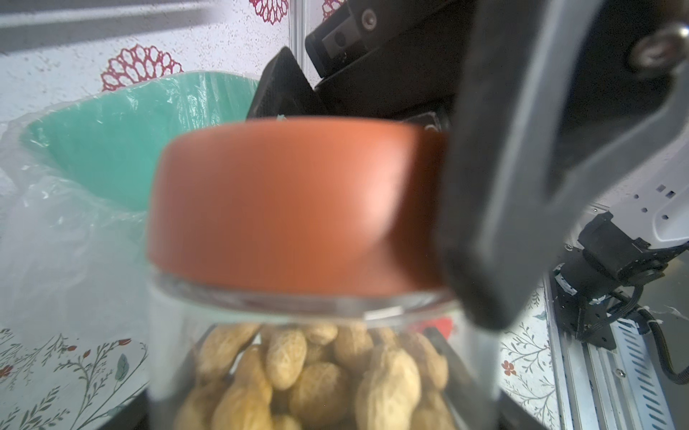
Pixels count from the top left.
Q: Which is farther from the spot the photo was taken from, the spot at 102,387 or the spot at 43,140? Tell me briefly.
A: My answer is the spot at 102,387.
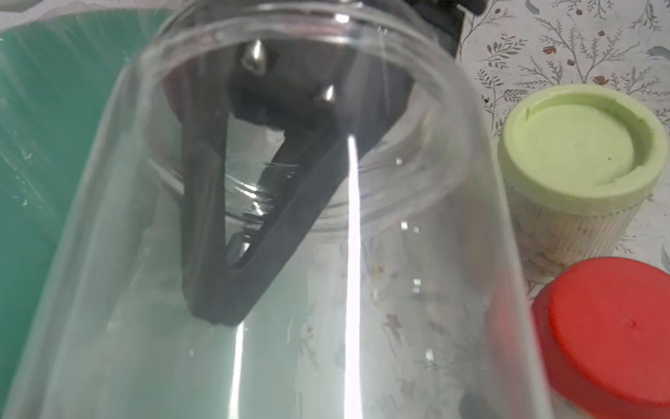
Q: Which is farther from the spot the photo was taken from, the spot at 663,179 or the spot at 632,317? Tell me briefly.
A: My answer is the spot at 663,179.
